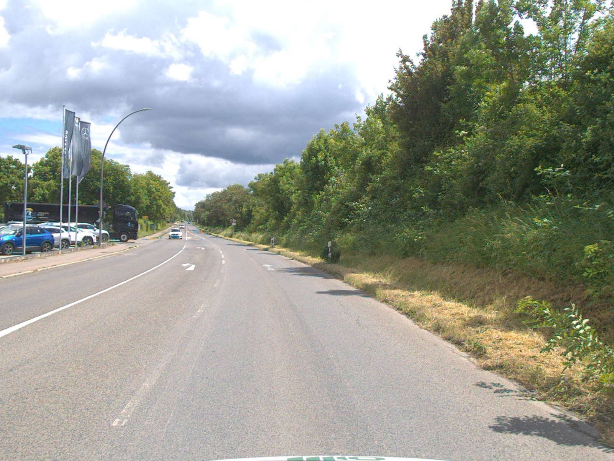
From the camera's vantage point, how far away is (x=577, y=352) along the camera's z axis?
5930 mm

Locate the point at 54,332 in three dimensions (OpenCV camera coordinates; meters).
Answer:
(-3.67, 1.42, 8.98)

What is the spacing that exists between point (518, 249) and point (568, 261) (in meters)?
1.69

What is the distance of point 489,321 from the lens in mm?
9174

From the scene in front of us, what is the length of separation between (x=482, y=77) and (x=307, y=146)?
121 ft

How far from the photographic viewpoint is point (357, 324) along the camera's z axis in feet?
33.0

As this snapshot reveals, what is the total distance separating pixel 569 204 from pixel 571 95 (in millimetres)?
3305

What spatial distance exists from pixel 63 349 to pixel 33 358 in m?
0.45

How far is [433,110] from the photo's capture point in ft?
75.3

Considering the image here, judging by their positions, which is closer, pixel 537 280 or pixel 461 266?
pixel 537 280

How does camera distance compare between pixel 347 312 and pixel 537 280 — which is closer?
pixel 537 280

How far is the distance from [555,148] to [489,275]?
314cm

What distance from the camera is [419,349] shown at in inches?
313

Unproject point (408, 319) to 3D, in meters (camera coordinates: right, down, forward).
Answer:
(1.74, 1.46, 10.66)

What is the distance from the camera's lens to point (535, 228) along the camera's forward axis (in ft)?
35.5

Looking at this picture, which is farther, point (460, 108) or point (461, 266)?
point (460, 108)

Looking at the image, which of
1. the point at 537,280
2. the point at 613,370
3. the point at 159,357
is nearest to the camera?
the point at 613,370

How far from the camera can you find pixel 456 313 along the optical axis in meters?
10.1

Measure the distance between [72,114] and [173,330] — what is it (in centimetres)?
3682

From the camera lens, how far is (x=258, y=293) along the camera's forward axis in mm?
14746

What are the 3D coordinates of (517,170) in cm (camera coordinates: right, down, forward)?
(481, -130, 1413)

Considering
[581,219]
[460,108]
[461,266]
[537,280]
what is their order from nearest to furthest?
[581,219] → [537,280] → [461,266] → [460,108]

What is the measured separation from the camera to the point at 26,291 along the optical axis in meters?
15.2
